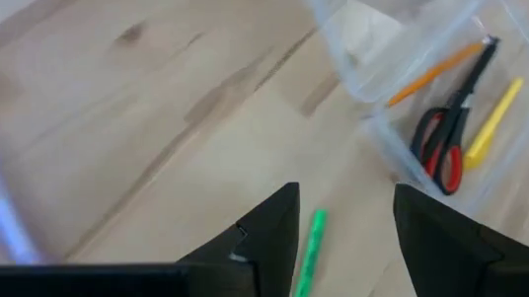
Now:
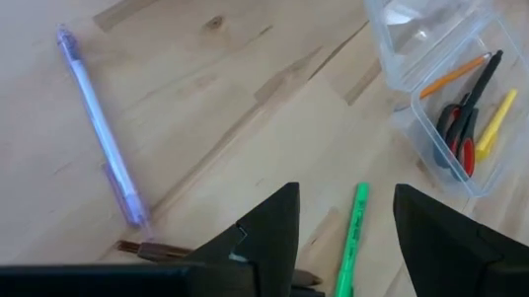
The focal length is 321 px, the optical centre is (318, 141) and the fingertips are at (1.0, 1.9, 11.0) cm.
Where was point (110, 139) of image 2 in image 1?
[1, 189]
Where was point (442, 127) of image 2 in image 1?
[420, 137]
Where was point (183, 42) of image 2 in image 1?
[92, 59]
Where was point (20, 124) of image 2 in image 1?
out of view
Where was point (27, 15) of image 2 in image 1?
out of view
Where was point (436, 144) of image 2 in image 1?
[407, 161]
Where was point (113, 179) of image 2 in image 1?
[5, 235]
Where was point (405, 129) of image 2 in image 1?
[374, 141]
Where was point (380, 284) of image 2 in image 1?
out of view
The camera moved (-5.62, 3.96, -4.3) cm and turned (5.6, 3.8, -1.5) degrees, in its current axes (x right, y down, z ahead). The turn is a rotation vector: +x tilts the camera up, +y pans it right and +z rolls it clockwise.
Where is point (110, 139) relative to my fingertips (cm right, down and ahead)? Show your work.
Match in image 1: (1, 189)
Lens distortion: small
Without the rotation = (1, 189) rotated by (-5.6, -3.8, 1.5) degrees = (-53, 217)
Shift in x = -53 - 110 = -163 px
Pixels from centre = -53 - 318 = -371 px
Depth = (focal length * move right - pixels from centre * move ahead) / shift = (321 * (-5.62) - (-371) * (-4.3)) / (-163) = (-1804.02 - 1595.3) / (-163) = -3399.32 / (-163) = 20.9 cm
Right of the camera ~ -13.7 cm
Down from the camera ~ -0.2 cm
Offset = (right, down, depth) - fingertips = (-13.7, -0.2, 20.9) - (1.0, 1.9, 11.0) = (-14.7, -2.1, 9.9) cm
Between the fingers? no
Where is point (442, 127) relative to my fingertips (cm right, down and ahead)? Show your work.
Match in image 1: (420, 137)
Lens distortion: small
Without the rotation = (420, 137) rotated by (-5.6, -3.8, 1.5) degrees = (397, 171)
Shift in x = 397 - 442 = -45 px
Pixels from centre = 397 - 318 = 79 px
Depth = (focal length * move right - pixels from centre * move ahead) / shift = (321 * (-5.62) - 79 * (-4.3)) / (-45) = (-1804.02 - (-339.7)) / (-45) = -1464.32 / (-45) = 32.5 cm
Right of the camera = (x - centre x) * depth / focal length = (442 - 318) * 32.5 / 321 = 12.6 cm
Down from the camera = (y - centre y) * depth / focal length = (127 - 141) * 32.5 / 321 = -1.4 cm
Offset = (right, down, depth) - fingertips = (12.6, -1.4, 32.5) - (1.0, 1.9, 11.0) = (11.6, -3.3, 21.5) cm
Between the fingers? no
